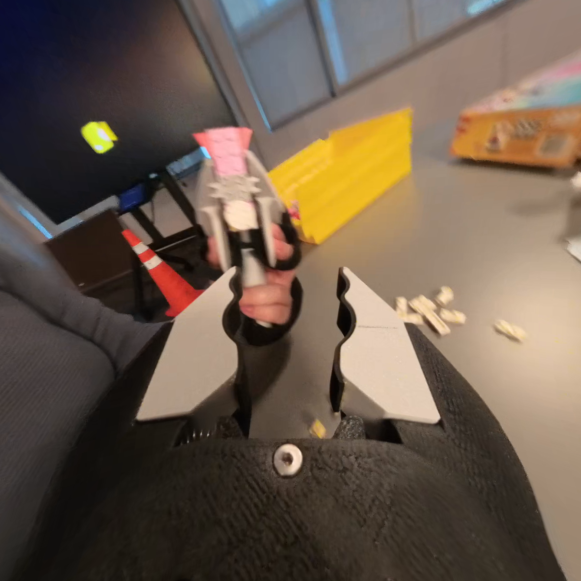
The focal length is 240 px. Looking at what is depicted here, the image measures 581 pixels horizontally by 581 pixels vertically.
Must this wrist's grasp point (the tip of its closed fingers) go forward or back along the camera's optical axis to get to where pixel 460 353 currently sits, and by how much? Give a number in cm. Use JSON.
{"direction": "forward", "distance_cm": 3.7}

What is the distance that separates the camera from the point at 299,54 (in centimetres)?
225.7

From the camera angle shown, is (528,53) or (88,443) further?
(528,53)

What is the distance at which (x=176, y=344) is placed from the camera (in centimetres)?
8.3

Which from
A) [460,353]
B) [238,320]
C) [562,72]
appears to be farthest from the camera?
[562,72]

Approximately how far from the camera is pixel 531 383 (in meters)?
0.16

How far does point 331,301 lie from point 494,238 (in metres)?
0.19

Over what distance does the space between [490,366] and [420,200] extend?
29.7 centimetres

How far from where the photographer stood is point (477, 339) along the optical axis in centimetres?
19.3

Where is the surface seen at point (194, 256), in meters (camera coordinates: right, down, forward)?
(-1.135, -0.400, 2.888)

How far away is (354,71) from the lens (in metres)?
2.30

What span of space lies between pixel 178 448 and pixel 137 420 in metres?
0.02

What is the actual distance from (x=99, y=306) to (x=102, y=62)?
1570 mm

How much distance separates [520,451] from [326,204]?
349mm

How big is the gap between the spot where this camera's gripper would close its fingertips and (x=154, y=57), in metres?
1.65

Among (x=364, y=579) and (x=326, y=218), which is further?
(x=326, y=218)

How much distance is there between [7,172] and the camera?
5.305ft

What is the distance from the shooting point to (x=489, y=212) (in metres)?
0.30

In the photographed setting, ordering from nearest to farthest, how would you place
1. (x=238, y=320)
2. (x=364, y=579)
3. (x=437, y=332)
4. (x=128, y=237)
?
(x=364, y=579) → (x=238, y=320) → (x=437, y=332) → (x=128, y=237)

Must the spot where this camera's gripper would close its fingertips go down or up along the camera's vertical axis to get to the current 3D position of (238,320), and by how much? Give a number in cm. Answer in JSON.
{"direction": "down", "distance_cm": 2.7}

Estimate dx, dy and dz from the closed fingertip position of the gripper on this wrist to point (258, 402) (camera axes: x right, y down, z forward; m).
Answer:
(-0.030, 0.120, 0.079)

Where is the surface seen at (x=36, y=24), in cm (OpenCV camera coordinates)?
(-118.8, -124.4, 114.0)

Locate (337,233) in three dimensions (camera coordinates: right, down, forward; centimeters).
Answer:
(8.1, -9.9, 42.0)

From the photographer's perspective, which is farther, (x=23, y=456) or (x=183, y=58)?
(x=183, y=58)

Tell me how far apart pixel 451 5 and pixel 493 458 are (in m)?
3.33

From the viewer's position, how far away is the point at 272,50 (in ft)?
7.41

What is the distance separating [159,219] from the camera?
10.823ft
